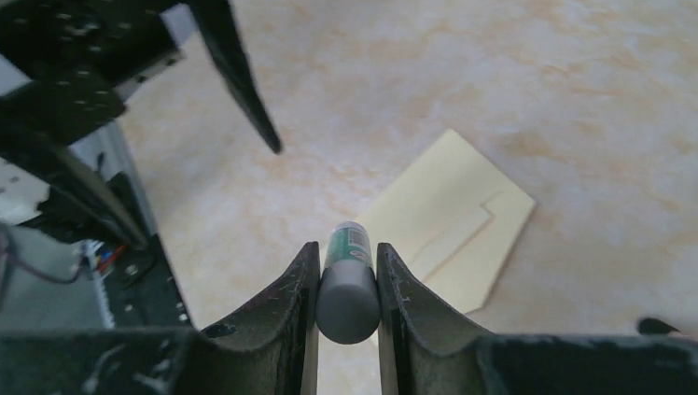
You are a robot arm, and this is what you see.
the spot at pixel (x=579, y=178) depth (from camera): 385 millimetres
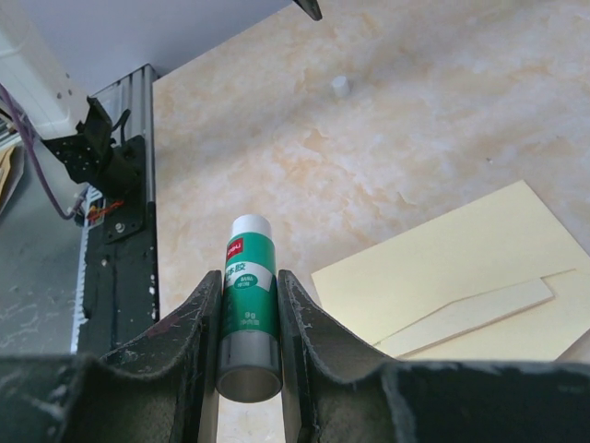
the spot at pixel (x=285, y=391) depth (from camera): 121 millimetres
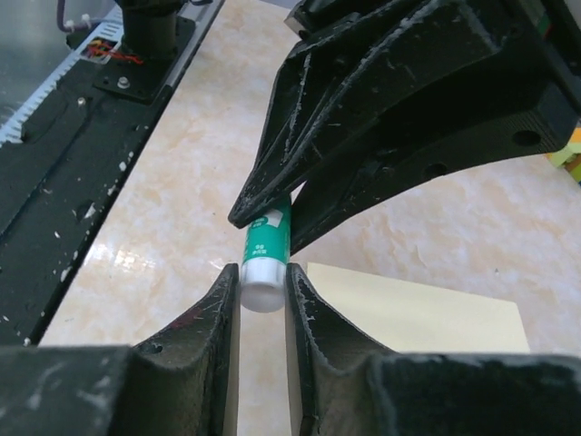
the spot at pixel (x=94, y=308) depth (from camera): 301 millimetres
